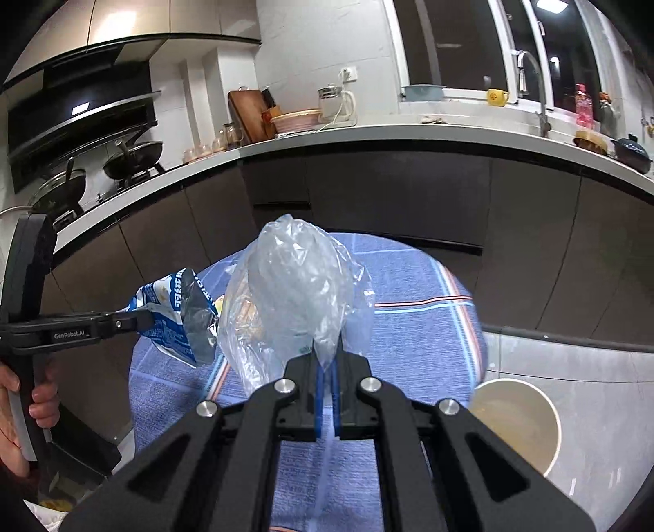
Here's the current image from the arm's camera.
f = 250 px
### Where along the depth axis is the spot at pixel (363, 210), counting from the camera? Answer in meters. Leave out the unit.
0.914

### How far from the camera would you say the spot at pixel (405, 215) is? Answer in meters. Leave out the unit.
0.839

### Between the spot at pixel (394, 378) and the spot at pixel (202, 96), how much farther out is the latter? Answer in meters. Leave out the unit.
0.922

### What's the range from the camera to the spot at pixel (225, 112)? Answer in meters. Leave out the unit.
1.224

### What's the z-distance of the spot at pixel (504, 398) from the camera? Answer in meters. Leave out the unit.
0.307

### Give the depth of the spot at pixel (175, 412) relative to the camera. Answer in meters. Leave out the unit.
0.232

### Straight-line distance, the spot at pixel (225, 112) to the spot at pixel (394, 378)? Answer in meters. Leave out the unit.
1.626

